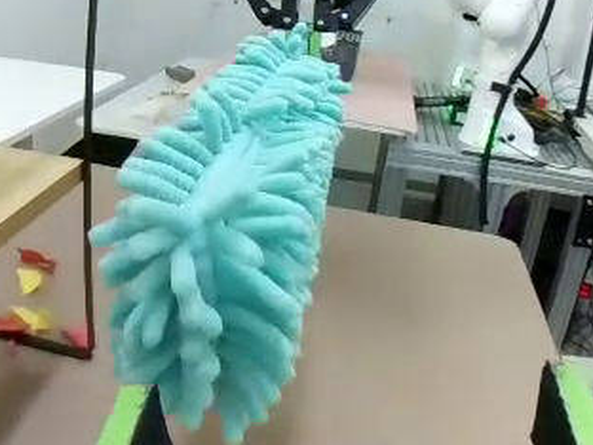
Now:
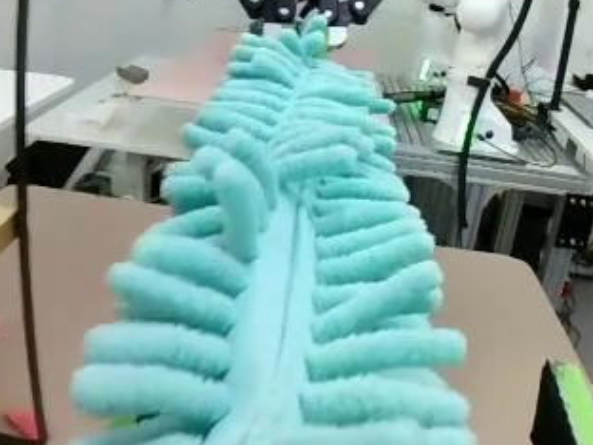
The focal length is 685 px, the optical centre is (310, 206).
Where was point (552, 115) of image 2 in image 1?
[576, 121]
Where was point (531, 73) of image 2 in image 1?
[560, 82]
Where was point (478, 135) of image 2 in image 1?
[500, 138]
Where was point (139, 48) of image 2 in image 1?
[186, 50]
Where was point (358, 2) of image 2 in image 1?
[344, 14]
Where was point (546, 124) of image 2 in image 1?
[571, 130]
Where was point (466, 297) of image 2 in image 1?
[456, 273]
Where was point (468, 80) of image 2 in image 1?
[492, 86]
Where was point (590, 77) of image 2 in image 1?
out of view
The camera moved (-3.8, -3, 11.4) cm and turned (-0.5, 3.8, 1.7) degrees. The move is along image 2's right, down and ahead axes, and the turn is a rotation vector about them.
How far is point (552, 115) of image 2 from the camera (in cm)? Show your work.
In image 1: (576, 121)
Lens distortion: too large to triangulate
Estimated depth ≈ 193.3 cm
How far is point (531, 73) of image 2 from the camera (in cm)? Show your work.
In image 1: (560, 82)
Lens distortion: too large to triangulate
Estimated depth ≈ 229.2 cm
